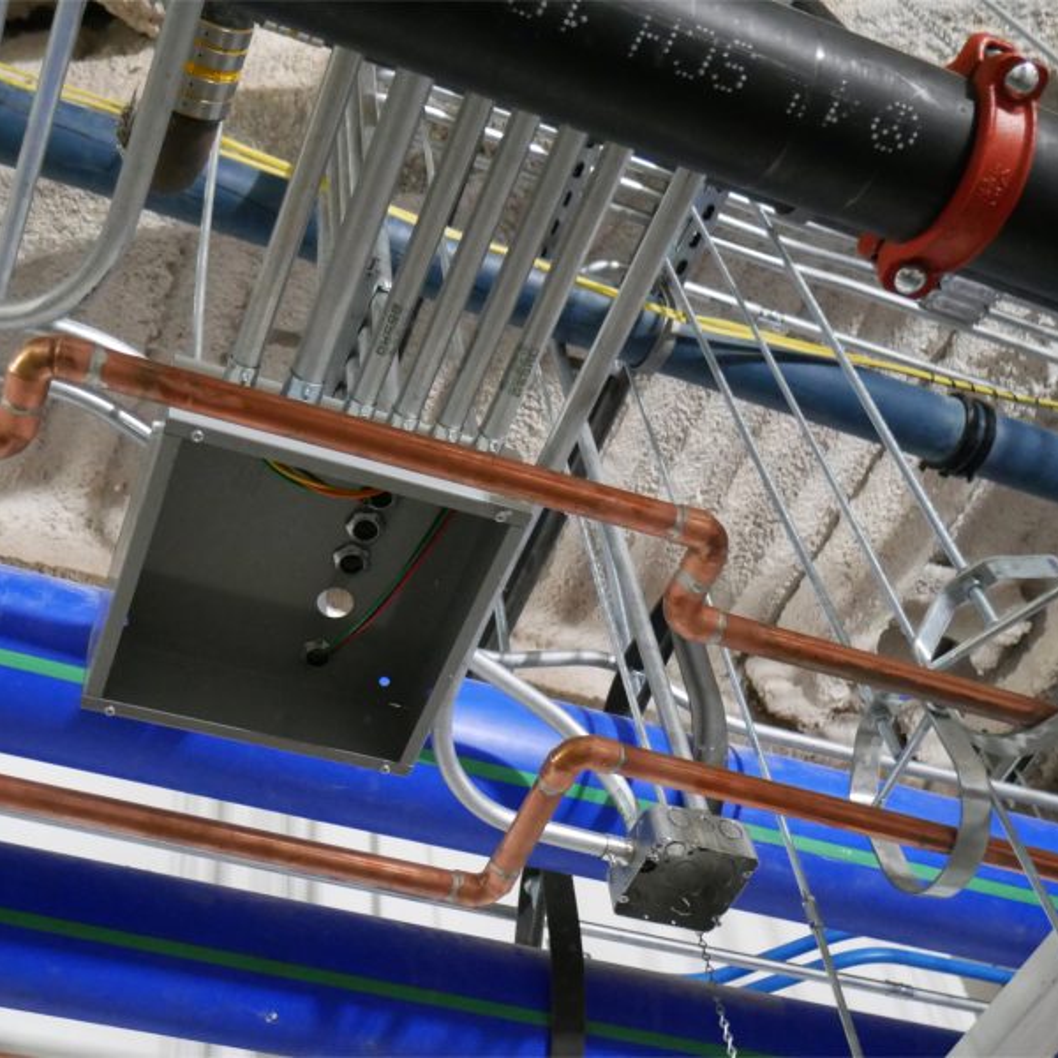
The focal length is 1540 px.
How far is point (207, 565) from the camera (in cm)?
123.8
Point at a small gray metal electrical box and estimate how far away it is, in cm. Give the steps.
Position in the image: (274, 609)
Edges: (115, 591), (492, 598)
Size in the image = √((492 - 115)² + (598 - 591)²) = 377 px
Real size ≈ 30.6 cm
Distance from the camera = focal length × real size / size in the image = 1540 × 30.6 / 377 = 125.0 cm
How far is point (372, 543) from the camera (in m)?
1.22
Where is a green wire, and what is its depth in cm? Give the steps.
Position in the image: (397, 579)
Edges: (335, 649), (448, 512)
Size in the image = √((448 - 335)² + (649 - 512)²) = 178 px
Real size ≈ 14.0 cm
Distance from the camera = focal length × real size / size in the image = 1540 × 14.0 / 178 = 121.1 cm
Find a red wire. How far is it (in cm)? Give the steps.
Position in the image: (401, 581)
Edges: (335, 649), (454, 512)
Size in the image = √((454 - 335)² + (649 - 512)²) = 181 px
Real size ≈ 14.1 cm
Distance from the camera = focal length × real size / size in the image = 1540 × 14.1 / 181 = 120.0 cm
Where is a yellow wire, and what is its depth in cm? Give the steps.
Position in the image: (320, 485)
Edges: (267, 464), (376, 494)
Size in the image = √((376 - 267)² + (494 - 464)²) = 113 px
Real size ≈ 8.6 cm
Distance from the camera = focal length × real size / size in the image = 1540 × 8.6 / 113 = 117.2 cm
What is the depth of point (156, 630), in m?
1.28
